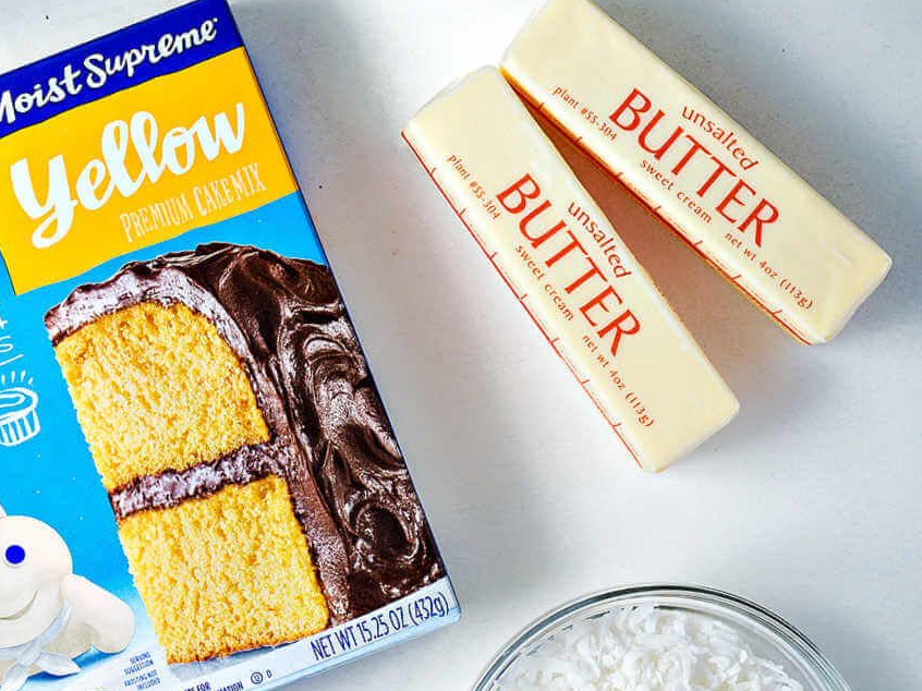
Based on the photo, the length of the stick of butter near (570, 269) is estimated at 12.0 cm.
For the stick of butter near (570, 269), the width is 3.2 cm.
